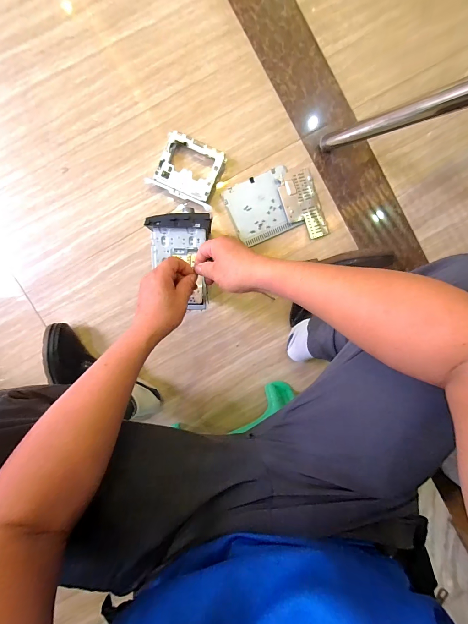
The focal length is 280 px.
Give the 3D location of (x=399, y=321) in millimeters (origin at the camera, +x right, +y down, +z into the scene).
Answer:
(147, 9, 249)

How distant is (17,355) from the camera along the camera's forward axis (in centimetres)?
69.7

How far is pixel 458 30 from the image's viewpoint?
2.354ft

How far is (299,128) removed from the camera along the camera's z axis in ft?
2.354

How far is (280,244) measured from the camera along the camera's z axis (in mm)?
733

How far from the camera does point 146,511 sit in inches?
14.54

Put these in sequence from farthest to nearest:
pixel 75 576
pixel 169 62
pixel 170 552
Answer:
pixel 169 62 > pixel 170 552 > pixel 75 576

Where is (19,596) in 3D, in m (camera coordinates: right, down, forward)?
(-0.159, 0.211, 0.207)

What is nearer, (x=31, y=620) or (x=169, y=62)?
(x=31, y=620)

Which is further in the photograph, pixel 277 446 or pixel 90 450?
pixel 277 446

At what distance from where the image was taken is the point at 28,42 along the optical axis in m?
0.686

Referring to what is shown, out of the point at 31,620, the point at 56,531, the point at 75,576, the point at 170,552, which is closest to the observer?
the point at 31,620

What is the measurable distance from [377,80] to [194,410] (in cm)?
98.0

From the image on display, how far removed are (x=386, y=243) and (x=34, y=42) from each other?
3.330 ft

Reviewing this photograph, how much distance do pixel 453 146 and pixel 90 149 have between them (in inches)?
36.57

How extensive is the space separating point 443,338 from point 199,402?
62.7 cm

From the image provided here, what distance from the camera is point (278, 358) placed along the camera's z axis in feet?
2.435

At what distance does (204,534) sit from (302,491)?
14.0cm

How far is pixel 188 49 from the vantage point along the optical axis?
701mm

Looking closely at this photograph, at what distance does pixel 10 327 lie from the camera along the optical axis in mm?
711

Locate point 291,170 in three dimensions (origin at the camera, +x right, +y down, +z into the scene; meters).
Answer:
(0.148, -0.361, 0.712)

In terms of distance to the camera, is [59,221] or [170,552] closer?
[170,552]

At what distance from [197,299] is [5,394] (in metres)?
0.314
